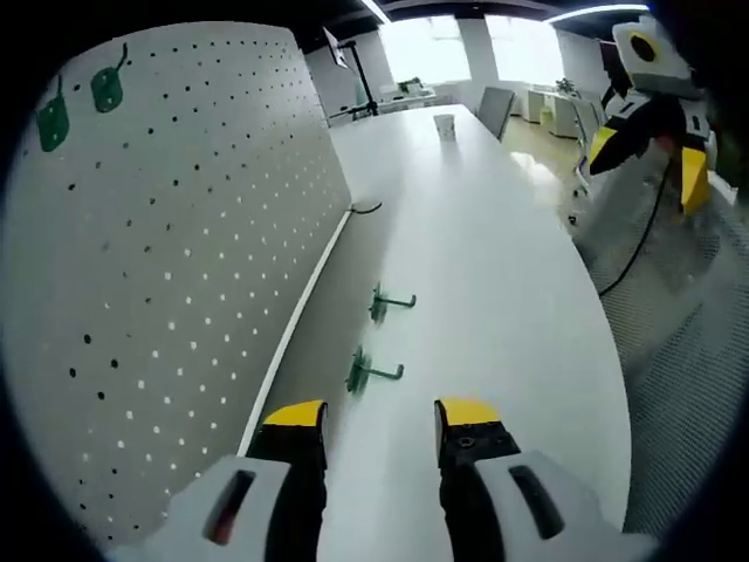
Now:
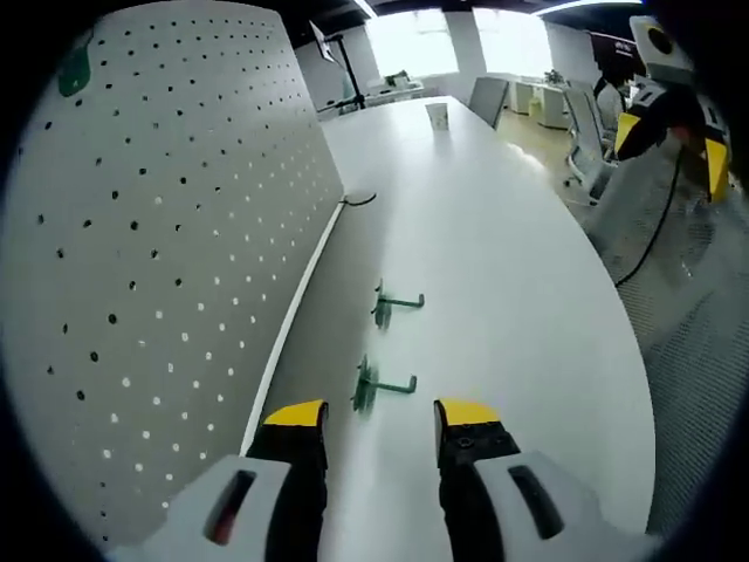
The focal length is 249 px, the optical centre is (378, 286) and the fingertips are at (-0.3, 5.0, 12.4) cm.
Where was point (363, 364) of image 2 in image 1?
[358, 353]
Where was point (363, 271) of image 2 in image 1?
[365, 273]
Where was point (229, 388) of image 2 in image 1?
[232, 391]
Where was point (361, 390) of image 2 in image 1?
[354, 374]
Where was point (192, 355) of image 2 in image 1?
[199, 361]
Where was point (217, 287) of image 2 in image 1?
[223, 302]
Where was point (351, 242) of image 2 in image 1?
[356, 248]
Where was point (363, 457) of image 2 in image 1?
[354, 434]
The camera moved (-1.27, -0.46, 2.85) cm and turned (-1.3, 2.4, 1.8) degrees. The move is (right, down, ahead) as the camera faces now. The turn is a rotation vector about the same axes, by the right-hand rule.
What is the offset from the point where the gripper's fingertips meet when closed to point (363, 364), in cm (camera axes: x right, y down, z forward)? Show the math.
Match in image 1: (358, 353)
Lens distortion: small
Without the rotation = (358, 353) rotated by (1.3, -2.4, -1.8) degrees = (350, 348)
Parallax in y = 348 − 364 = -16 px
Pixels from centre = 348 − 286 = 62 px
Depth = (focal length × move down − pixels from centre × move ahead) ÷ parallax = (249 × (-0.46) − 62 × 2.85) ÷ (-16) = (-114.54 − 176.7) ÷ (-16) = -291.24 ÷ (-16) = 18.2 cm
Right of the camera ≈ -1.1 cm
Down from the camera ≈ 6.0 cm
Offset = (right, down, depth) − fingertips = (-1.1, 6.0, 18.2) − (-0.3, 5.0, 12.4) = (-0.8, 1.0, 5.8) cm
Would closing now pinch that exact spot? no
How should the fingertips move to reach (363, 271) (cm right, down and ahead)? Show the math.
Match in image 1: (365, 273)
Lens distortion: small
Without the rotation = (365, 273) rotated by (1.3, -2.4, -1.8) degrees = (354, 268)
Parallax in x = 354 − 363 = -9 px, too small to triangulate
Depth by eye ≈ 27.6 cm
Right of the camera = (x − centre x) × depth ÷ focal length = (363 − 378) × 27.6 ÷ 249 = -1.7 cm
Down from the camera = (y − centre y) × depth ÷ focal length = (271 − 286) × 27.6 ÷ 249 = -1.7 cm
Offset = (right, down, depth) − fingertips = (-1.7, -1.7, 27.6) − (-0.3, 5.0, 12.4) = (-1.4, -6.7, 15.2) cm
Would closing now pinch that exact spot? no
